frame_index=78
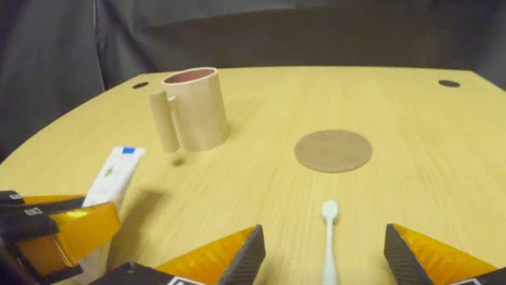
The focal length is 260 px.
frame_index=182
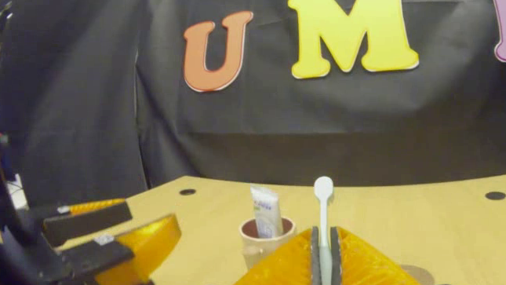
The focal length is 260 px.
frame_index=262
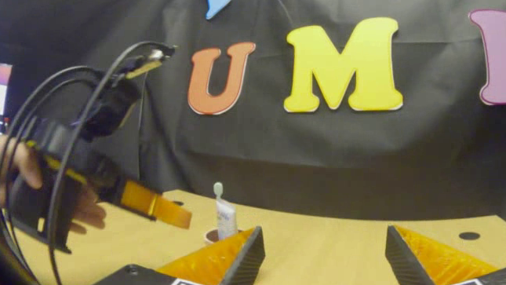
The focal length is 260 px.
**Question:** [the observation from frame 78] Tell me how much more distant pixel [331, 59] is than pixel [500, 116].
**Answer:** about 35.1 cm

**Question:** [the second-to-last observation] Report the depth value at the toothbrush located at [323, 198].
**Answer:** about 15.8 cm

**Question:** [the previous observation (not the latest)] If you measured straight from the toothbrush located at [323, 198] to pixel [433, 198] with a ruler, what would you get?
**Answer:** about 51.7 cm

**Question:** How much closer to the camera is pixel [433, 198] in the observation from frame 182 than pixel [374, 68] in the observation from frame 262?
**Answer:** 10.3 cm

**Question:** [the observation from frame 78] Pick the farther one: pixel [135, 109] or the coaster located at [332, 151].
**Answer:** pixel [135, 109]

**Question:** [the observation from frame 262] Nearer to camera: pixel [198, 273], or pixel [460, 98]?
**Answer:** pixel [198, 273]

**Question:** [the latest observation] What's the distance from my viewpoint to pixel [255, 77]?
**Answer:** about 83.9 cm

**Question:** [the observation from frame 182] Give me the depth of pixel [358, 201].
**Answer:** about 58.2 cm

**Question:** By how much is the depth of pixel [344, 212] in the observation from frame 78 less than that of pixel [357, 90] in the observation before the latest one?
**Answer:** 39.6 cm

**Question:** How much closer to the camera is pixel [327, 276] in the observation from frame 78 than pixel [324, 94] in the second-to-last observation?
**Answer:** 50.8 cm

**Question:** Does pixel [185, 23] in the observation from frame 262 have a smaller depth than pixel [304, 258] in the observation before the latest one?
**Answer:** no

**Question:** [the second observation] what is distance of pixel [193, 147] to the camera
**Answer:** about 96.5 cm

